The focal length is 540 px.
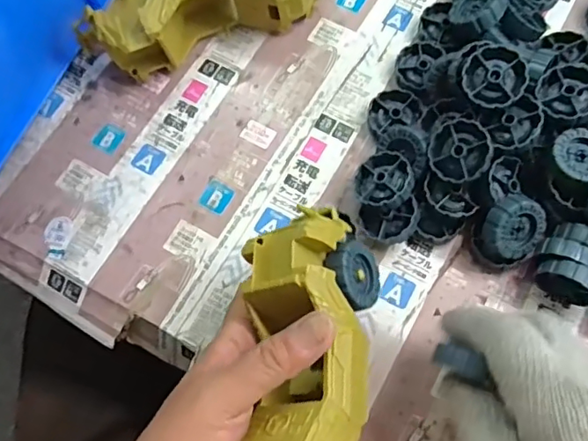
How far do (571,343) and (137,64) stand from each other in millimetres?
344

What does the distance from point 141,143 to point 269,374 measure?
22.1 cm

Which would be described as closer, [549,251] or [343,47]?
[549,251]

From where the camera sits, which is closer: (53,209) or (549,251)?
(549,251)

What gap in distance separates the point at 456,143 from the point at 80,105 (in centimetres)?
28.0

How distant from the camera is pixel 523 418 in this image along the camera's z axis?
0.754 feet

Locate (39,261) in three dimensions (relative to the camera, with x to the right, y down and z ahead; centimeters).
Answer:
(-17.6, 2.9, 39.4)

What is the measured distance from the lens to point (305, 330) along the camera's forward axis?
26.3cm

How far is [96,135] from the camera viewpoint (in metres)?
0.415

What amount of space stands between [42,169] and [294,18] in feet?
0.702

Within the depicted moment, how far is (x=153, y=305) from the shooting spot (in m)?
0.368

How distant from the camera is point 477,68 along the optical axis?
1.126 feet

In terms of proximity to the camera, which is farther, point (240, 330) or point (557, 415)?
point (240, 330)

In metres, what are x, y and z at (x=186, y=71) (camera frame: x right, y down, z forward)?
(-0.081, -0.112, 0.424)

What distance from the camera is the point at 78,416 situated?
44.8 cm

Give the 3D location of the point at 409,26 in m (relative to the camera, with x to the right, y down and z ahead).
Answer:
(0.089, -0.149, 0.417)

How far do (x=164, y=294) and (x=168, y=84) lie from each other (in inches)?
6.37

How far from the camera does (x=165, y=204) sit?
39.1 centimetres

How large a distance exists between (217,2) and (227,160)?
13.0 centimetres

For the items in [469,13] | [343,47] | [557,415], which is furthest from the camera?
[343,47]

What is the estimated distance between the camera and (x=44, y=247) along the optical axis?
392mm

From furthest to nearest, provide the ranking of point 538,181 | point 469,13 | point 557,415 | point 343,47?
point 343,47, point 469,13, point 538,181, point 557,415

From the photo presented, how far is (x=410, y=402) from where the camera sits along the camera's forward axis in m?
0.331
